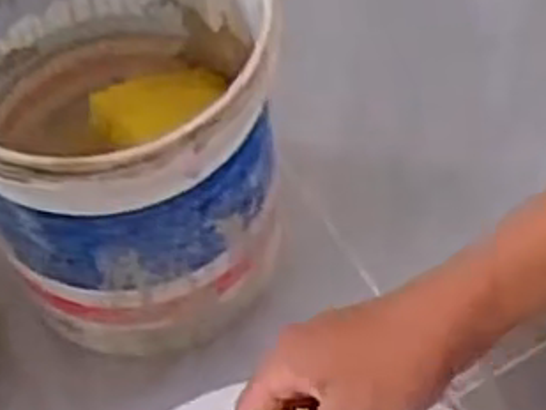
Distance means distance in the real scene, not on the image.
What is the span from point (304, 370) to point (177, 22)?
0.821ft

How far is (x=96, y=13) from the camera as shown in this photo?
65.0 cm

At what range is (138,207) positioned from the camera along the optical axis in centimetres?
51.3

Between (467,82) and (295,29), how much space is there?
128 millimetres

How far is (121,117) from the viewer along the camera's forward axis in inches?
24.71

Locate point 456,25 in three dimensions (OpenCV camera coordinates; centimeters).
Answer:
(13.4, -13.0, 81.4)

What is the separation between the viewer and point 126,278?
0.577 metres

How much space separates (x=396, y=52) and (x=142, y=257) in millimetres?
313

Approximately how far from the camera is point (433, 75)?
0.790 metres

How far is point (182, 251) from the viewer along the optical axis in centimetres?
57.2

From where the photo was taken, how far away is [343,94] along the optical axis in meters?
0.772

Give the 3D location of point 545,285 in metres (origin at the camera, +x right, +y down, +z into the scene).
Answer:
(0.109, 0.032, 0.436)

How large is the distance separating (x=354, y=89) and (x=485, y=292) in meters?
0.360

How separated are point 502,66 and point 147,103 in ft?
0.952

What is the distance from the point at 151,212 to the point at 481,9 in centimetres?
39.0

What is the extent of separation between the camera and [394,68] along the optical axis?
0.790 m

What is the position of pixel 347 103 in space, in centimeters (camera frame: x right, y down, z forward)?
(5.1, -6.9, 76.6)

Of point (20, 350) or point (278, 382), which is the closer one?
point (278, 382)

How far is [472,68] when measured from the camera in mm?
794
